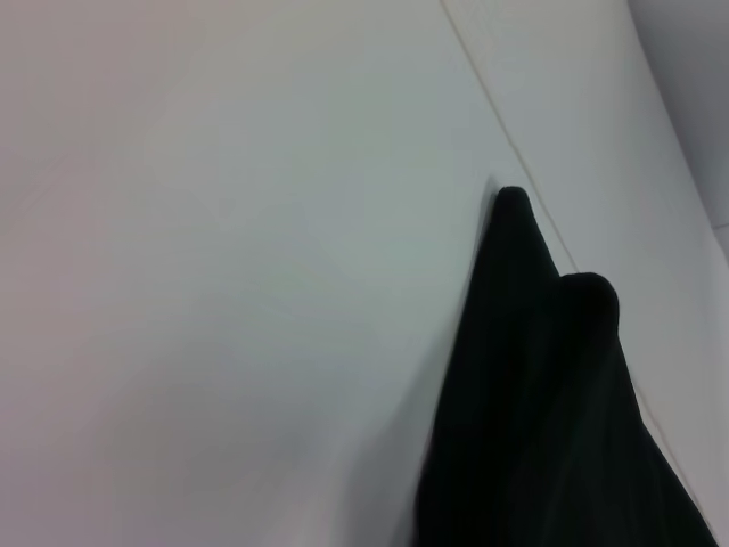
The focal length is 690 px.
Estimate the camera's range to the spot at (555,72).

47.9 centimetres.

How far back is the spot at (676,161) relative to the spot at (71,434), as seen by the camera?

73.0 centimetres.

How distant is the spot at (71,434) from the spot at (676,161)?

87.0 centimetres.

How far does the spot at (355,114) lie from the point of view of this shot?

24.1 centimetres.

checking depth order, the spot at (655,160) or the spot at (404,377) nearer the camera?

The spot at (404,377).

Please tell me the depth of the spot at (153,470) as seen from the camera.

13.9 centimetres.

